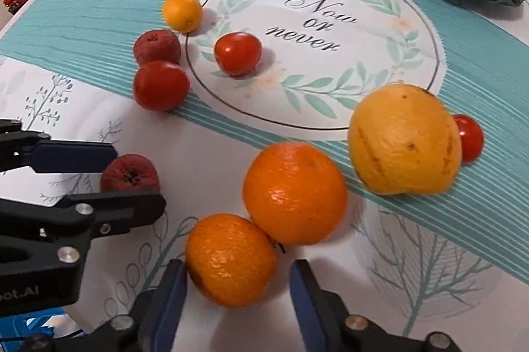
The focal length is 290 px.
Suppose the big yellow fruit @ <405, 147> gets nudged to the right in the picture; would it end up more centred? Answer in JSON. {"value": "no"}
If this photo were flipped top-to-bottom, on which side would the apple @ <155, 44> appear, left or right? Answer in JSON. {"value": "left"}
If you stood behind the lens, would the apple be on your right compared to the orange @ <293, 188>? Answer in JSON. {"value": "no"}
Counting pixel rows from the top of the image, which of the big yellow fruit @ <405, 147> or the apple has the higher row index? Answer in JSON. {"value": "the big yellow fruit"}
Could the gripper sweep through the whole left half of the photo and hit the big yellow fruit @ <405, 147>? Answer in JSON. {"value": "no"}
